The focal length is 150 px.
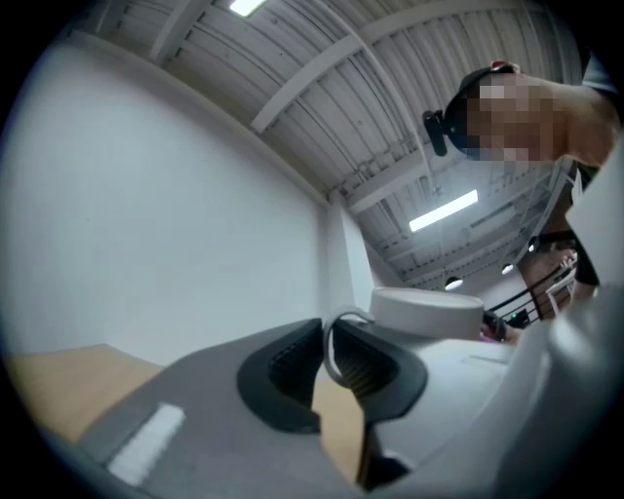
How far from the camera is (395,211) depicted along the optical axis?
2320 millimetres

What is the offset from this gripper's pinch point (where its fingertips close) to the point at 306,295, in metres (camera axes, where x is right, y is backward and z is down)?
(-0.098, -0.928, 0.303)

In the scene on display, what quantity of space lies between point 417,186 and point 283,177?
196.1cm

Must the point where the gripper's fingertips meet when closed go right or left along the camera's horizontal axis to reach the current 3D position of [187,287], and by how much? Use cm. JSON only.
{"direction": "left", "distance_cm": 58.0}

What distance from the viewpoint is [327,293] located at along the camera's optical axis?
4.005 feet

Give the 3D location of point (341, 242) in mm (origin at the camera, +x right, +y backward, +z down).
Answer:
(223, -1431, -48)

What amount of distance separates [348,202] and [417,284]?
3397mm

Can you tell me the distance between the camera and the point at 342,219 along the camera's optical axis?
1.595 metres

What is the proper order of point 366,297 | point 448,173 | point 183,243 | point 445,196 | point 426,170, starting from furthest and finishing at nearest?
point 445,196
point 448,173
point 426,170
point 366,297
point 183,243

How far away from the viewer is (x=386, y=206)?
224.5 cm

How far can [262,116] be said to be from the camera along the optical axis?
105.3 cm

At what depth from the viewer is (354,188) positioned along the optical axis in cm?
201.5

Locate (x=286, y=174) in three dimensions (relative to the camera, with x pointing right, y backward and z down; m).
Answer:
(-0.357, -1.480, -0.784)

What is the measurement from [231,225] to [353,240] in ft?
3.896

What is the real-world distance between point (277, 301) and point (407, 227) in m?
2.750

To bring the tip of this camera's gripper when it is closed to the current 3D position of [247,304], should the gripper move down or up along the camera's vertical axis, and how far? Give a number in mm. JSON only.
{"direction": "down", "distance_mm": 247}

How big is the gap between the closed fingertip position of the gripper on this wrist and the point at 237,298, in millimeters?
729

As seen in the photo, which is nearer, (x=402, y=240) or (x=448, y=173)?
(x=448, y=173)

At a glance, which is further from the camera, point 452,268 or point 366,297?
point 452,268

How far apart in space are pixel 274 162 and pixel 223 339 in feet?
5.042

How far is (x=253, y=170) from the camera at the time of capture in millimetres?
1129

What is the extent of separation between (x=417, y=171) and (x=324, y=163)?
3.810ft

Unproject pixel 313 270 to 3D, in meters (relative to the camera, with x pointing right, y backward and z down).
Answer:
(-0.047, -1.213, 0.196)

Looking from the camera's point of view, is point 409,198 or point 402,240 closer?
point 409,198

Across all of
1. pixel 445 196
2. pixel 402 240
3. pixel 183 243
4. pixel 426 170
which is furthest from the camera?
pixel 402 240

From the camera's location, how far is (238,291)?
68.6cm

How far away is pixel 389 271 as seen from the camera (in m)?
3.089
